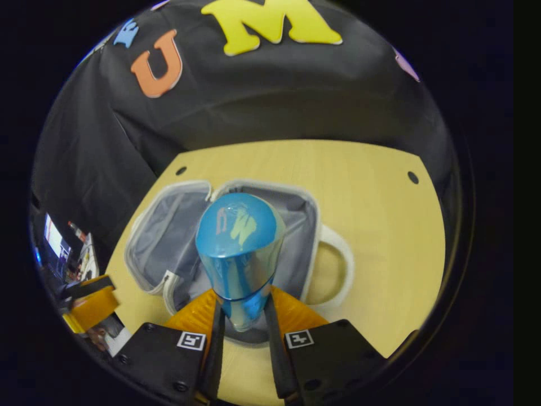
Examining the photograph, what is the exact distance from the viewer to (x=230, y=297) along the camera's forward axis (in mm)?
82

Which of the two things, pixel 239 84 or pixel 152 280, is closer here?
pixel 152 280

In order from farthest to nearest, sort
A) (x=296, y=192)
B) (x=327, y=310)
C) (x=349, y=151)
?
(x=349, y=151)
(x=296, y=192)
(x=327, y=310)

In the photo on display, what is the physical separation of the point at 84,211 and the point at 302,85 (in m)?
1.249

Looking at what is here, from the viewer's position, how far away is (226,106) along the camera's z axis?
58.8 centimetres

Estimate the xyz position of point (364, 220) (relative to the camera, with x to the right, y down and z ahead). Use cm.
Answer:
(20.4, 3.7, 36.0)

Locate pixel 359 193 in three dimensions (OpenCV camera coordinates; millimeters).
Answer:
(217, -32, 414)

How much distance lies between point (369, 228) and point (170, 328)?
38.2 cm

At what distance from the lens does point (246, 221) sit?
0.072 metres

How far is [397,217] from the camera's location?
13.52 inches

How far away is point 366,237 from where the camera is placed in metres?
0.334

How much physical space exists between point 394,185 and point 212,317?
1.631 ft

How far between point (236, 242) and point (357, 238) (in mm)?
335

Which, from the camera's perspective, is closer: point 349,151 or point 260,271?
point 260,271

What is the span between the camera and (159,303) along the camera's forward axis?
1.019ft

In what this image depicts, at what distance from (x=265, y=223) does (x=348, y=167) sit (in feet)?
1.579

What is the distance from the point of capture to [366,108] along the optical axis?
50.5cm

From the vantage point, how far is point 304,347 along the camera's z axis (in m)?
0.059

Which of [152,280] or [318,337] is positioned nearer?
[318,337]

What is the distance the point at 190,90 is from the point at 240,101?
191 mm

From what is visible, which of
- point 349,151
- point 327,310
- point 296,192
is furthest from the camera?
point 349,151

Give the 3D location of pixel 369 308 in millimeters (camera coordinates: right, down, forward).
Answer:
(184, 194, 235)

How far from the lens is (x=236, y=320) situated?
0.102 meters
